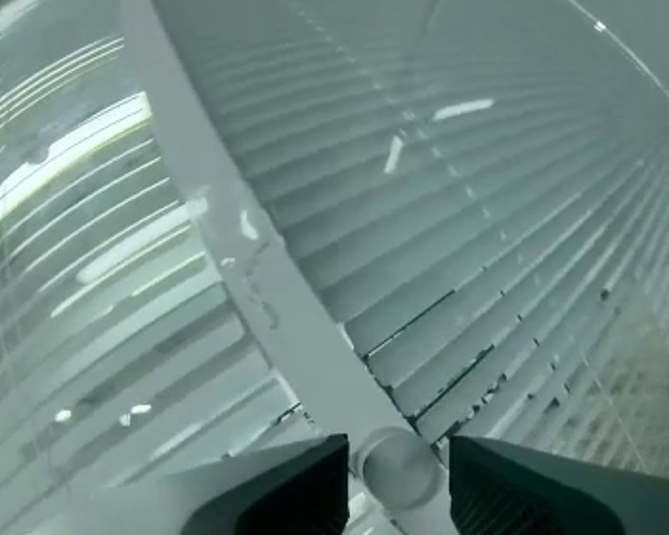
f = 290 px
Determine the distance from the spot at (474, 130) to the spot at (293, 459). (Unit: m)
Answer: Roughly 0.297 m
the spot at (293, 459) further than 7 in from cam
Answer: No
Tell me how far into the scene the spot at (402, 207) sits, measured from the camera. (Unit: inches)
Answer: Roughly 8.1 in
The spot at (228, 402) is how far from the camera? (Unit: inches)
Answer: Roughly 5.6 in
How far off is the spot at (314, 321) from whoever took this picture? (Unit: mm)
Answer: Roughly 143 mm
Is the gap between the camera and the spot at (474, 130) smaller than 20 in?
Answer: Yes
